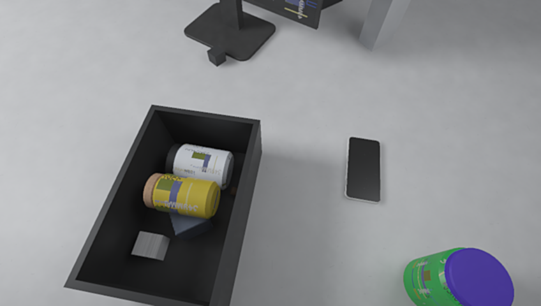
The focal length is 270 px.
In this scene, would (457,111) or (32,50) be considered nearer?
(457,111)

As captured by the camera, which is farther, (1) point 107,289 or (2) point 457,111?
(2) point 457,111

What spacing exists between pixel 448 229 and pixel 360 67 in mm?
426

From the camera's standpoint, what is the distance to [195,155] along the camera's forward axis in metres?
0.47

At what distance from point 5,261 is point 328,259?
1.857 feet

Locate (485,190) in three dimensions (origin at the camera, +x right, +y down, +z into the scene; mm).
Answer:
(428, 76, 536)

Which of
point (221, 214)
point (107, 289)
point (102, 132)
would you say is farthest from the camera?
point (102, 132)

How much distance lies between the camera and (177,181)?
422 mm

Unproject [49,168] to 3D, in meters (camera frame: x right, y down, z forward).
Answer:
(-0.457, 0.032, 0.556)

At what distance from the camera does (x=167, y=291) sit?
1.464 ft

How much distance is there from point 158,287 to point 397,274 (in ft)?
1.33

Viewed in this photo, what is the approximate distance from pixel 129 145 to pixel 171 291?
317mm

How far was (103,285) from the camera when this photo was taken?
0.34m

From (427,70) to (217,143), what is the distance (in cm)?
56.5

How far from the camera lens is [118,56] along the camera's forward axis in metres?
0.71

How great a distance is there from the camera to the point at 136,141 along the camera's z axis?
448mm

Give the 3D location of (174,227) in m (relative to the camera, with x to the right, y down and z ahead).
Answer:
(-0.158, 0.123, 0.442)

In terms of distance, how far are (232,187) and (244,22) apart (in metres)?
0.50

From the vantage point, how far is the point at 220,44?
72.1 centimetres

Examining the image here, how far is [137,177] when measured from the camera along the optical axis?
0.46 m

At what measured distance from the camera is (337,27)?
772 mm

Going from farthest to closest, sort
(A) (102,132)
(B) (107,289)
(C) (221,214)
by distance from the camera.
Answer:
1. (A) (102,132)
2. (C) (221,214)
3. (B) (107,289)
